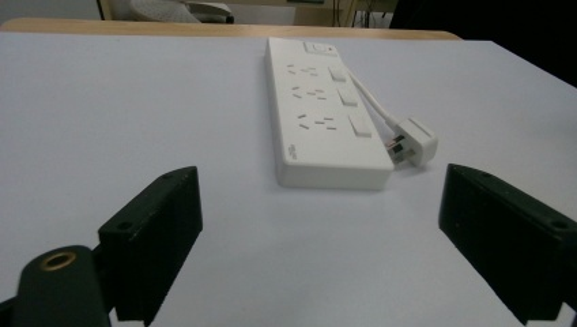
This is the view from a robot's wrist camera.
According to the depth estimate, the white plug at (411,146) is 0.251 metres from the camera.
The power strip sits 0.220 metres from the camera.
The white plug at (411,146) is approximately 0.035 metres in width.
